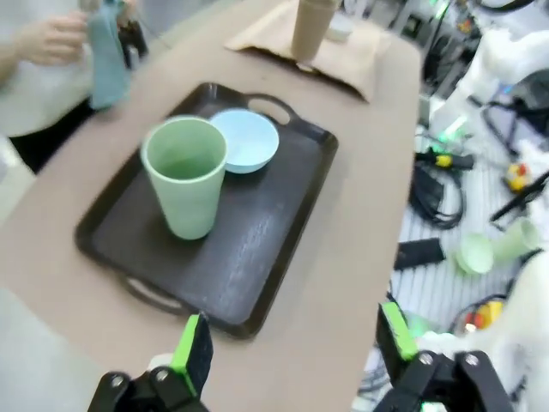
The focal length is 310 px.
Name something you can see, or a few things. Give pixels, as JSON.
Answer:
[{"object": "green cup", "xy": [186, 176]}]

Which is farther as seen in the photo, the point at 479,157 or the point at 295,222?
the point at 479,157

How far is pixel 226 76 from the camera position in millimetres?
614

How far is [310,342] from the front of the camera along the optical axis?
0.388 meters

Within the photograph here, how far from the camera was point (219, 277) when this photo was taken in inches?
15.99

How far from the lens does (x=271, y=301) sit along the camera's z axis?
37.8 cm

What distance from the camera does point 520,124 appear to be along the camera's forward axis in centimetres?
171.8

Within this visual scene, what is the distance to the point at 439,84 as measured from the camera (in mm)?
2119

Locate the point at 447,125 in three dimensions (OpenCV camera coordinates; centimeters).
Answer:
(56.1, -27.5, 88.2)

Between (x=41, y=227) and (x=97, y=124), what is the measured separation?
0.704 ft

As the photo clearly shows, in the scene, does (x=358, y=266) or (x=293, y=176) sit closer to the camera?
(x=358, y=266)

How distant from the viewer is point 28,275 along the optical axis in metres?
0.343

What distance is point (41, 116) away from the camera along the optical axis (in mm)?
491

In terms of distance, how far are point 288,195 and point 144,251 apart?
0.234 meters

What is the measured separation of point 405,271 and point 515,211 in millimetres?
568

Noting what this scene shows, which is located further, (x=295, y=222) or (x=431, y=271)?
(x=431, y=271)

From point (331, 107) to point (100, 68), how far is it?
45.6 cm

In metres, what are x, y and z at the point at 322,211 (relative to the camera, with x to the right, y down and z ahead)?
(0.076, 0.002, 0.495)
